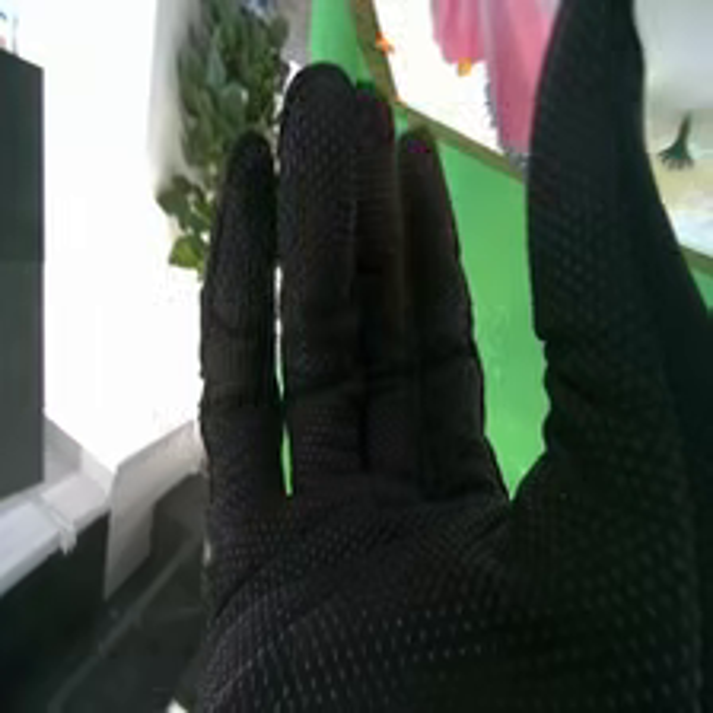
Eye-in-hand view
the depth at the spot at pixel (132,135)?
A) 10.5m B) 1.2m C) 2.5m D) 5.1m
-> C)
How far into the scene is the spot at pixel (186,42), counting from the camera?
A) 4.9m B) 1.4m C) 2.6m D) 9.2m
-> C)
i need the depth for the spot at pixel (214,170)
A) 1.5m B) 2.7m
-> B)
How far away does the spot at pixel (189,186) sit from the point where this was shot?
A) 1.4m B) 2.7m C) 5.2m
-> B)
